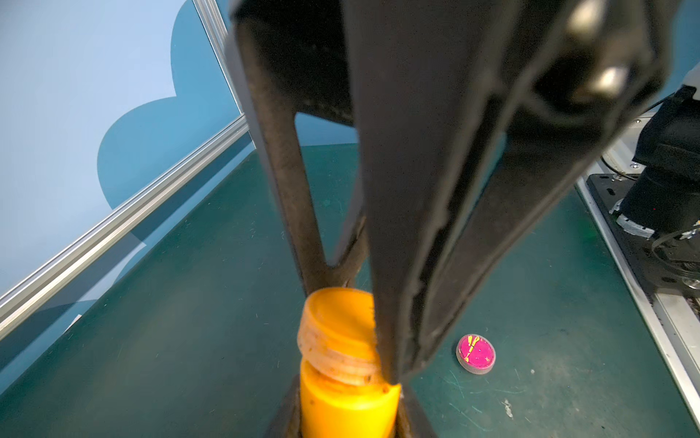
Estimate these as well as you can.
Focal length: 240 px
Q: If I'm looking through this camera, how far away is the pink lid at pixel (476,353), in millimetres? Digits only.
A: 238
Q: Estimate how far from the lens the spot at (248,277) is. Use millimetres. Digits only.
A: 364
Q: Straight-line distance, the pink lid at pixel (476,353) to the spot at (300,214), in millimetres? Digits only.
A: 242
